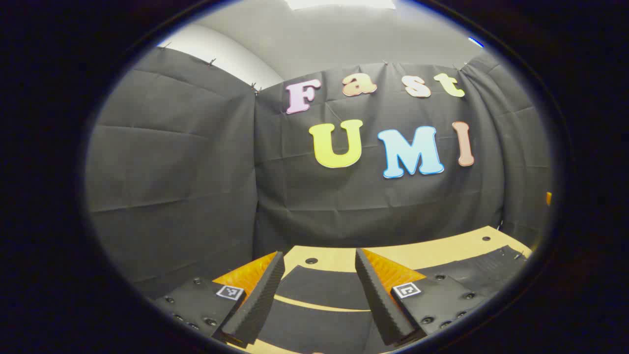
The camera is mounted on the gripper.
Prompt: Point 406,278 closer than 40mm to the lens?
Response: no

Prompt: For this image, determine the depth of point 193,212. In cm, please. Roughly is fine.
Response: 44

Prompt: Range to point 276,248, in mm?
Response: 654

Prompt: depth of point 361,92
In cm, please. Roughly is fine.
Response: 49

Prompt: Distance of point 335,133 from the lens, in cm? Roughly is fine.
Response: 53

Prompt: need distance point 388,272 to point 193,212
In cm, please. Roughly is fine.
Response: 63

